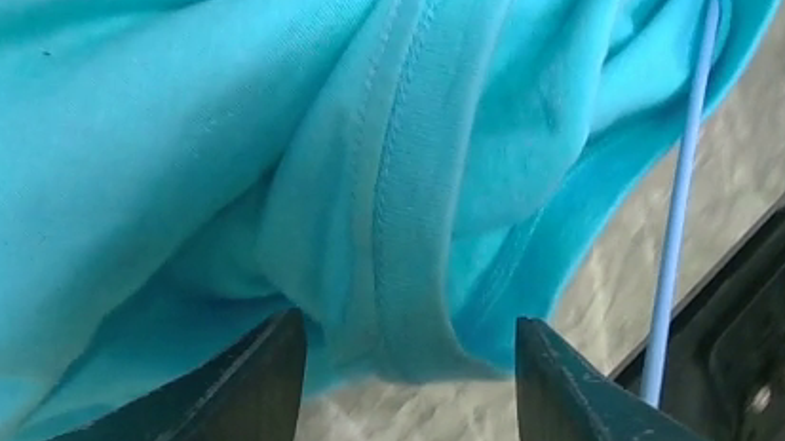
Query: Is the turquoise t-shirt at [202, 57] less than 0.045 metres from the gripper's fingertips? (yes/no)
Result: no
